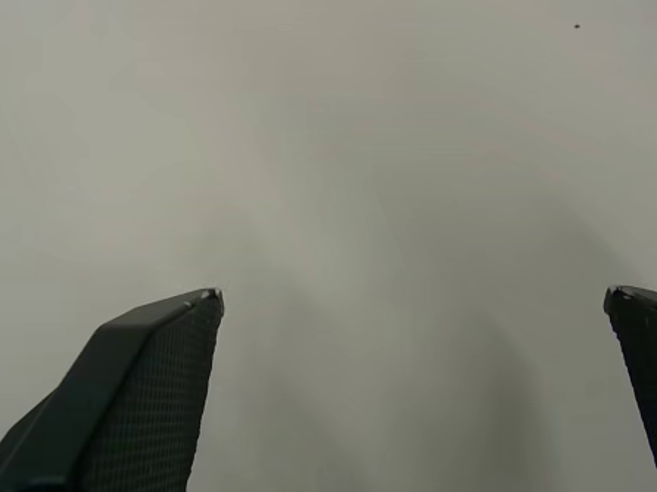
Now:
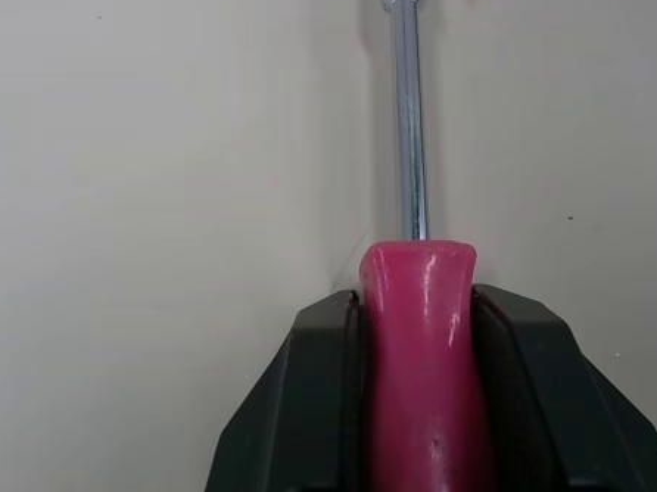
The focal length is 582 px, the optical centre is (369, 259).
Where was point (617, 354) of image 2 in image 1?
out of view
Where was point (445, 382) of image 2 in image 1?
out of view
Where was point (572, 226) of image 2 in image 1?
out of view
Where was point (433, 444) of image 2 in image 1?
out of view
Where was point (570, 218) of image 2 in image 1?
out of view
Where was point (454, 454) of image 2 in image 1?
out of view
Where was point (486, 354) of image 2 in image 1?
on the gripper
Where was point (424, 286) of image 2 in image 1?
out of view
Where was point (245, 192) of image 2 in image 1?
out of view
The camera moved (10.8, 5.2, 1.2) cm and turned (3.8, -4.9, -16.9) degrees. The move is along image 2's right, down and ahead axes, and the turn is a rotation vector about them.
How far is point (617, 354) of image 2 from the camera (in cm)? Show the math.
Same point in image 1: out of view, so can't triangulate
Depth by eye ≈ 10.0 cm
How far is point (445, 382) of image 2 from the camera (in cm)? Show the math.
Same point in image 1: out of view, so can't triangulate
Depth by eye ≈ 8.0 cm
